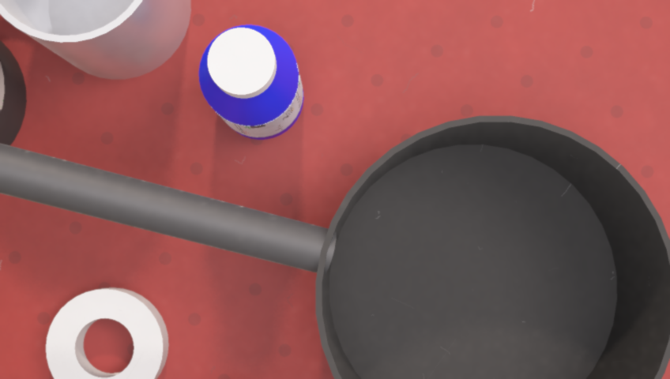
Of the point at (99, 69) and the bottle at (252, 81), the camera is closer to the bottle at (252, 81).
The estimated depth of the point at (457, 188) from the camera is 59 centimetres.
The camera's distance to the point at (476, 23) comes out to 60 centimetres.
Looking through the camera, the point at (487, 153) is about 59 centimetres away.
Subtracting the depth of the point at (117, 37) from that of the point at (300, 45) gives 10 centimetres.
